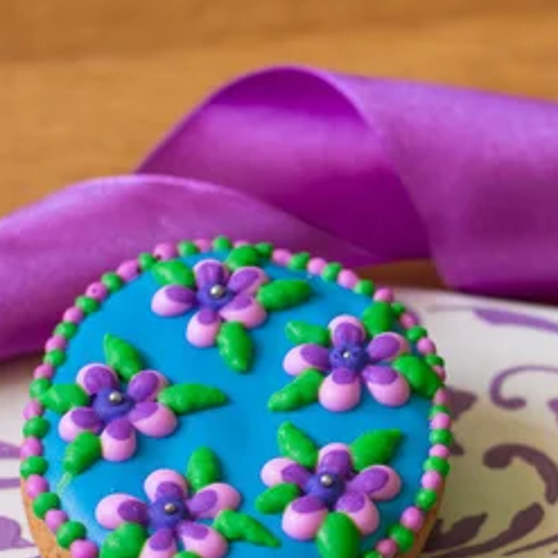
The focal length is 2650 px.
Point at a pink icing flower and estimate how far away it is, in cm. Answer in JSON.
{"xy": [172, 518], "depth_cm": 40.0}
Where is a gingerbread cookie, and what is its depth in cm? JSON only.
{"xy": [236, 446], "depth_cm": 40.8}
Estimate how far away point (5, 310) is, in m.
0.44
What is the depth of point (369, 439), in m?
0.41
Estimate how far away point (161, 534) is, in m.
0.40
